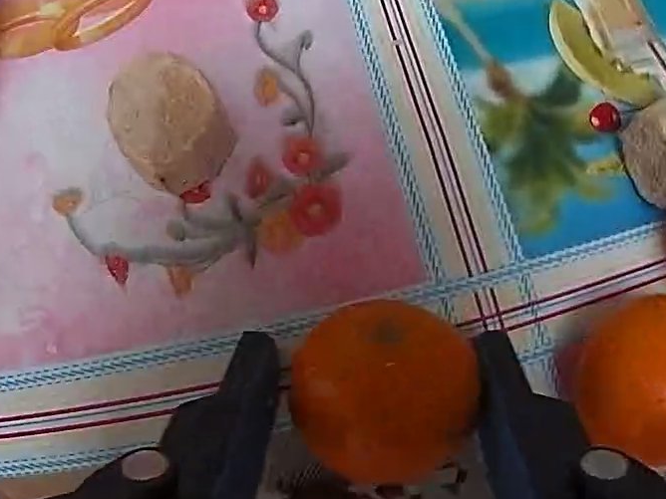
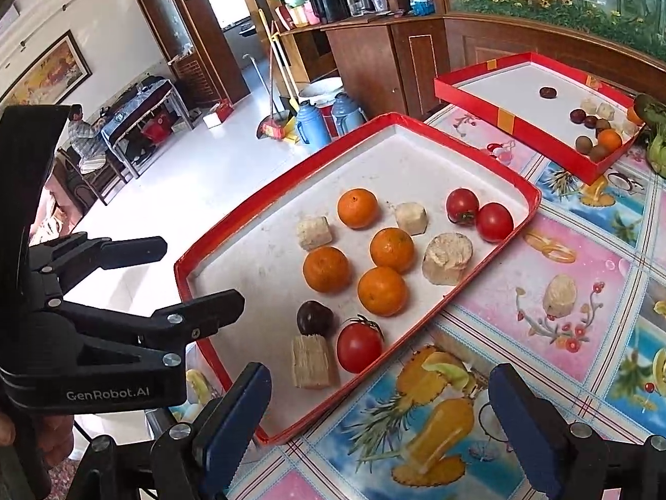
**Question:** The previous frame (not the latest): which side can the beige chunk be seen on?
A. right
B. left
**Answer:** B

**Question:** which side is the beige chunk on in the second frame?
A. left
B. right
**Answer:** B

